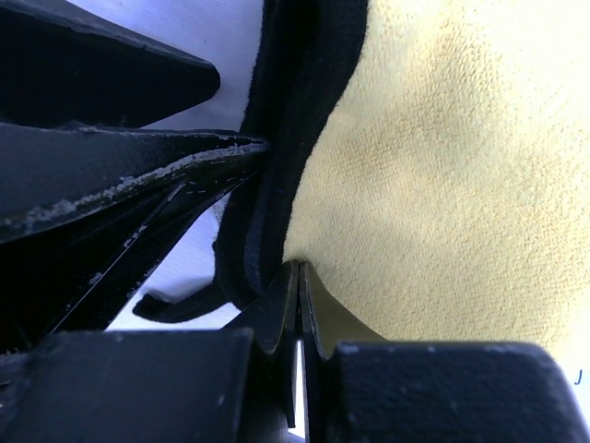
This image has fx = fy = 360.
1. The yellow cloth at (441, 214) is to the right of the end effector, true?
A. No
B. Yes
B
